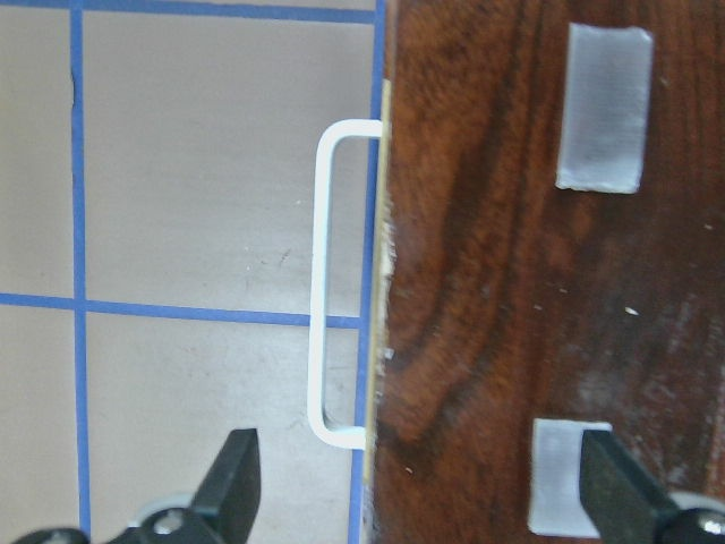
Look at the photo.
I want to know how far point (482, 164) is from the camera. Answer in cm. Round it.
21 cm
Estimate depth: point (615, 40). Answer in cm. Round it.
20 cm
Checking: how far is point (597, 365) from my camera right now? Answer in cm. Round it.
22 cm
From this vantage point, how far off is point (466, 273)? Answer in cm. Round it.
22 cm
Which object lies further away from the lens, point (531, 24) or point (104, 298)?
point (104, 298)
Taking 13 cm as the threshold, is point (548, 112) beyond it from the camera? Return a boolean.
true
